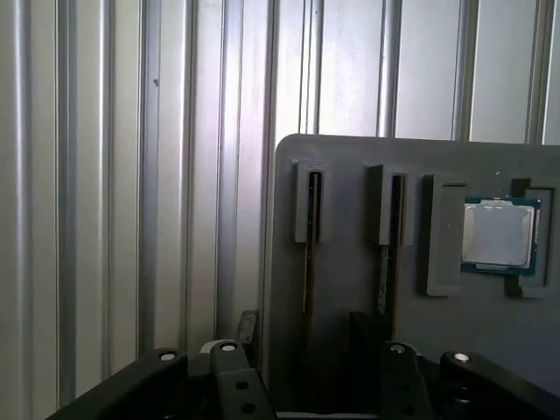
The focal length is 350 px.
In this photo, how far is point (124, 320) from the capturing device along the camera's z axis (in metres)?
0.172

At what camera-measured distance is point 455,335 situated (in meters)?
0.173

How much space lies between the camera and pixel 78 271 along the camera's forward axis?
17.0 centimetres

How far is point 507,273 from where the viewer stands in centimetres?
16.4

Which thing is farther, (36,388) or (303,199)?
(36,388)

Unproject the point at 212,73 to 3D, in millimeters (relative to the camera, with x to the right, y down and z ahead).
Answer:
(-33, -67, 165)

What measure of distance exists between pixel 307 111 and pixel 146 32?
85mm

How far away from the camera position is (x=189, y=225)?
0.170 metres

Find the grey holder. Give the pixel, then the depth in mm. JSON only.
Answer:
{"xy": [349, 158], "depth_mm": 164}

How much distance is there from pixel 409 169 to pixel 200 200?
0.097 m

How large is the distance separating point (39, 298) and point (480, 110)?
9.38 inches

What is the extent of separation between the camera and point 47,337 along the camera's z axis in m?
0.171

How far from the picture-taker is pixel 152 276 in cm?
17.1

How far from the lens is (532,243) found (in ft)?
0.524

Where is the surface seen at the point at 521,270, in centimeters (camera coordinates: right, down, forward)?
(11.4, 2.7, 16.2)

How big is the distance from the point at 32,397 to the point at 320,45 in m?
0.227
